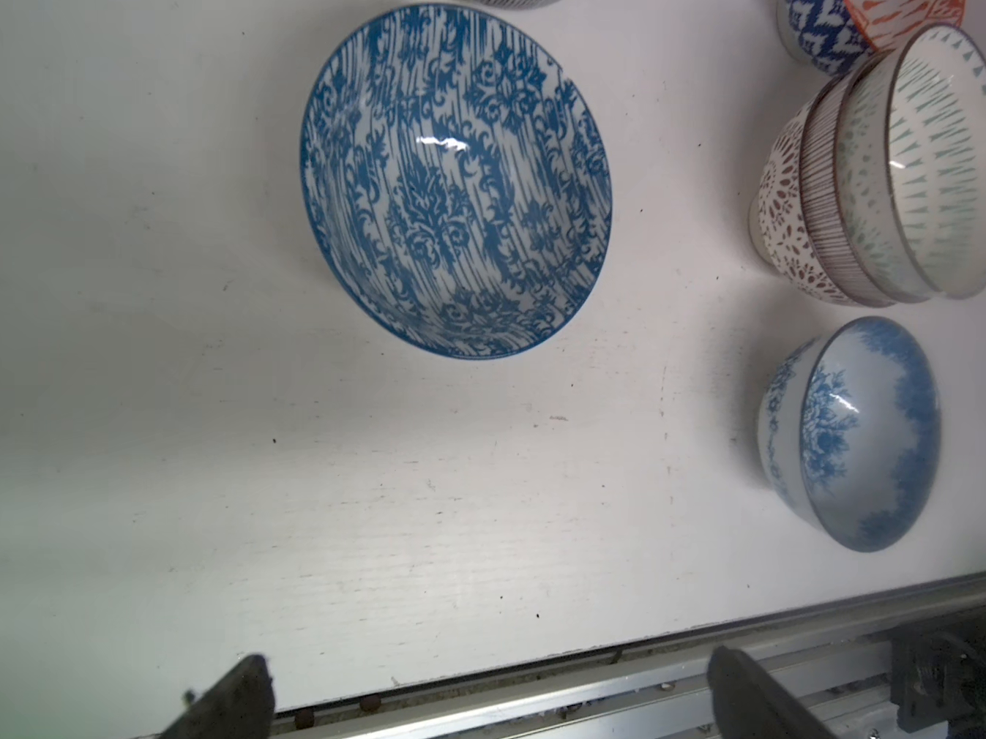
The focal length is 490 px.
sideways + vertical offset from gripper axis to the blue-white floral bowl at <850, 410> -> right by 0.223m; down by 0.059m
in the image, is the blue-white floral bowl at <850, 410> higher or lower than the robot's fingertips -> higher
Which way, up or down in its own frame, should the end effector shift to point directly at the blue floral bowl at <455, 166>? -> up
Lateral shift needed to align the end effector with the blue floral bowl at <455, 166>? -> left by 0.019m
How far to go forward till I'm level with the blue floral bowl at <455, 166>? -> 0.178m
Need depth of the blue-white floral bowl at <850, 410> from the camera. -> 0.311m
